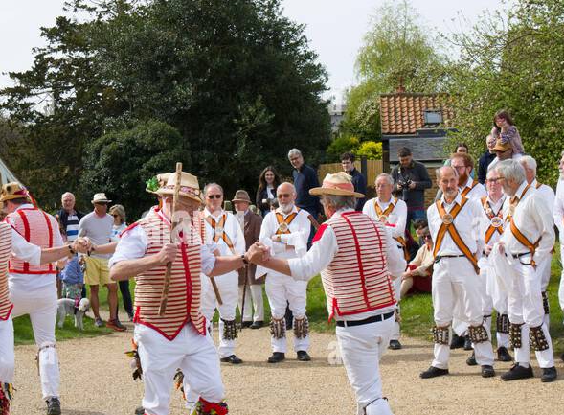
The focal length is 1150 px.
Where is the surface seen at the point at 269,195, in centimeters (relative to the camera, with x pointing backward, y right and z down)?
(-1866, -21, -18)

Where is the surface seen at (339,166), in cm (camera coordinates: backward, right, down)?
(-3582, 176, -126)

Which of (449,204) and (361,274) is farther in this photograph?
(449,204)

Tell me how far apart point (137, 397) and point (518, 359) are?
164 inches

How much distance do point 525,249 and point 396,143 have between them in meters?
43.1

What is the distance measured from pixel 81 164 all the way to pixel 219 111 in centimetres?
1076

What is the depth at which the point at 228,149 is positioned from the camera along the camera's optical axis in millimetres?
39249

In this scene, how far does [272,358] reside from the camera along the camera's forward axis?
15.0 meters

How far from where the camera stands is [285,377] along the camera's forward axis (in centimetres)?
1360

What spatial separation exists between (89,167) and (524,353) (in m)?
27.5

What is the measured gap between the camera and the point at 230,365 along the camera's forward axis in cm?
1476

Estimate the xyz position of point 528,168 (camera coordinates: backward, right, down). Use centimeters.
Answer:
(-1254, 262, -41)

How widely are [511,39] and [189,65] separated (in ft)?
44.7

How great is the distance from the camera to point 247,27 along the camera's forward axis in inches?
1574

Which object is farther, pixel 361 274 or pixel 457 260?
pixel 457 260

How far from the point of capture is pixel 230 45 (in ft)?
130

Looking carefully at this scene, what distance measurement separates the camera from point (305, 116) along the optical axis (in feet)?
133

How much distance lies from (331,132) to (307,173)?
24610mm

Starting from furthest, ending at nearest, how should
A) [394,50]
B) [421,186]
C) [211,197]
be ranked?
[394,50] > [421,186] > [211,197]

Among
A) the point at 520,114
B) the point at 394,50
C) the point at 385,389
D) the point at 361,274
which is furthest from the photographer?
the point at 394,50

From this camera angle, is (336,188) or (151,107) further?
(151,107)

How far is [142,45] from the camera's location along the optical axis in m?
39.9

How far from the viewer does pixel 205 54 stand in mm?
39314
